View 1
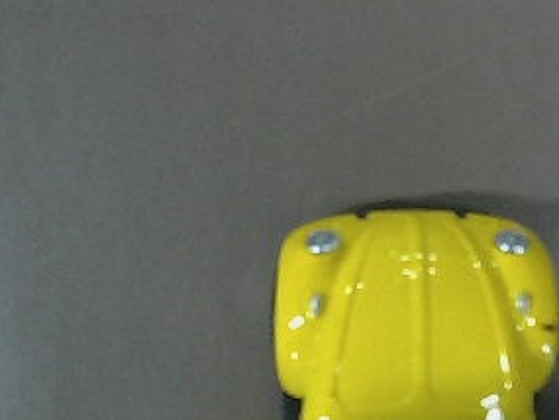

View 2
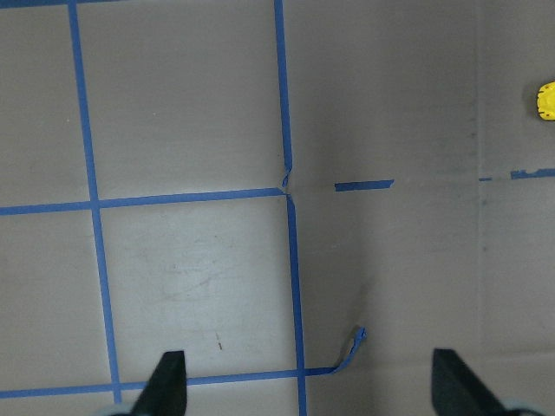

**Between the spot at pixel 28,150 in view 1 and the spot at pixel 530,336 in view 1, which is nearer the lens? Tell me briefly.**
Should be the spot at pixel 530,336 in view 1.

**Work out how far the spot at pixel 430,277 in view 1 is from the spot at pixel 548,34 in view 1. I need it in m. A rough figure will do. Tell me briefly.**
Best guess: 0.05 metres.

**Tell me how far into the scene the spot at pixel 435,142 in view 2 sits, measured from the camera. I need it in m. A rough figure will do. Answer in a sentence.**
Its depth is about 0.49 metres.

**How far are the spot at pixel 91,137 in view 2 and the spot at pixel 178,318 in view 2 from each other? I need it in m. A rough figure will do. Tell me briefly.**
Roughly 0.25 metres.

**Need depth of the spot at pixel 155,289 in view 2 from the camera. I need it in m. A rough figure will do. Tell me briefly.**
Maybe 0.51 metres.

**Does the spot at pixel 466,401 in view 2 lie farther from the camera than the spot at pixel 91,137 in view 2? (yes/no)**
no

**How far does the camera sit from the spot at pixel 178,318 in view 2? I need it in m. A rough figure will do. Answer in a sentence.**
That's 0.51 metres.

